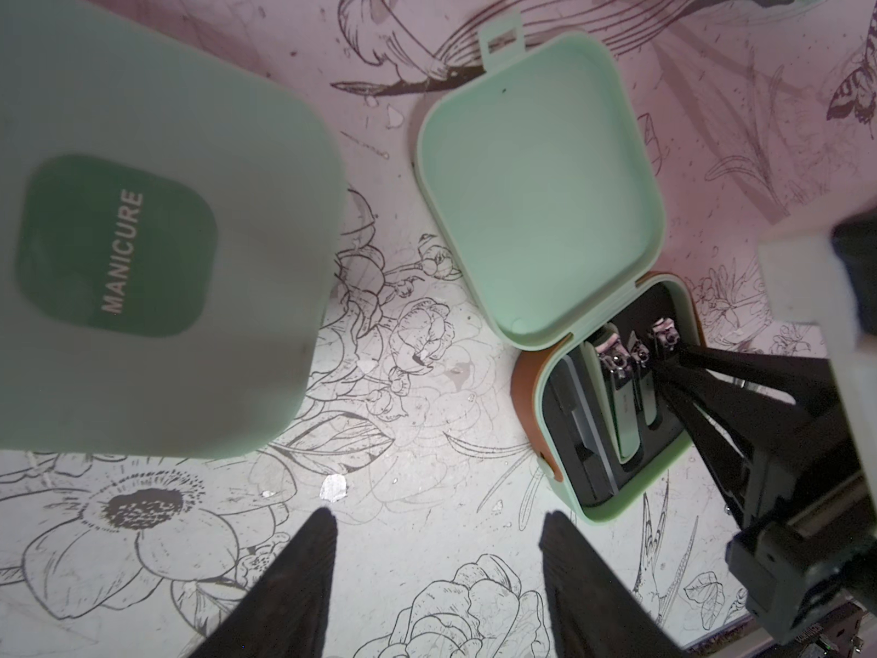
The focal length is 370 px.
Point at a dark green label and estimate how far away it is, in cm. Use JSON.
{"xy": [118, 229], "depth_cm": 9.5}
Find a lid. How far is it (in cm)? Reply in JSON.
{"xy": [534, 172], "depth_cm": 16.8}
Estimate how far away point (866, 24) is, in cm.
24.2
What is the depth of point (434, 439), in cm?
17.4
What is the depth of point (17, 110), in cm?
8.4
